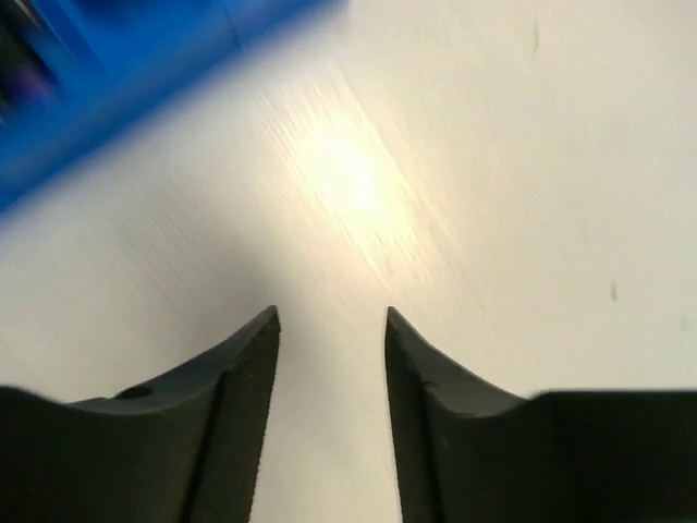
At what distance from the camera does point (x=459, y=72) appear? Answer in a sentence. The depth is 0.31 metres.
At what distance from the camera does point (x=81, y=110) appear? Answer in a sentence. The depth is 0.21 metres.
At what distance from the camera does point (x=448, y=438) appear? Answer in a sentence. The depth is 0.06 metres.
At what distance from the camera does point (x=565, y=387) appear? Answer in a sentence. The depth is 0.35 metres.
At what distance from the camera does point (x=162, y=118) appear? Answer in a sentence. The depth is 0.29 metres.
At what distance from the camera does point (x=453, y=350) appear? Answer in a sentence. The depth is 0.33 metres.
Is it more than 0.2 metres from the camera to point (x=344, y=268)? Yes
